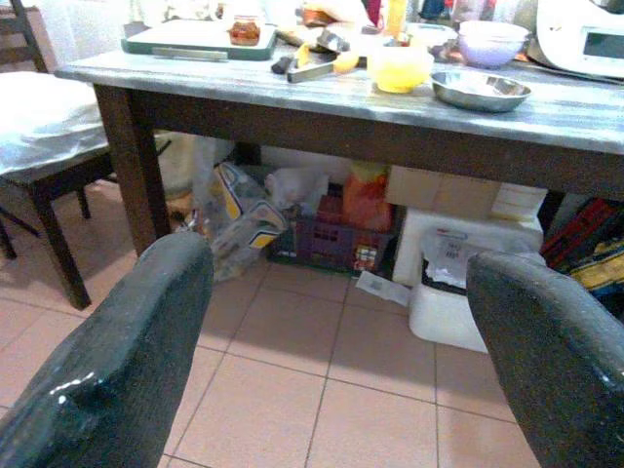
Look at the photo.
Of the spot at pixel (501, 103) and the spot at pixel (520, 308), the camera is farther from the spot at pixel (501, 103).
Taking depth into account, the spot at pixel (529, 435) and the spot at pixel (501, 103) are 574 mm apart.
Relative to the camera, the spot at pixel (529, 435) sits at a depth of 76 mm.
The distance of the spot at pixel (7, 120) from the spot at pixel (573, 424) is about 1124 mm.
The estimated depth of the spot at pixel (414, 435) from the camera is 895 mm.
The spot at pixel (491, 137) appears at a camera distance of 571 mm.
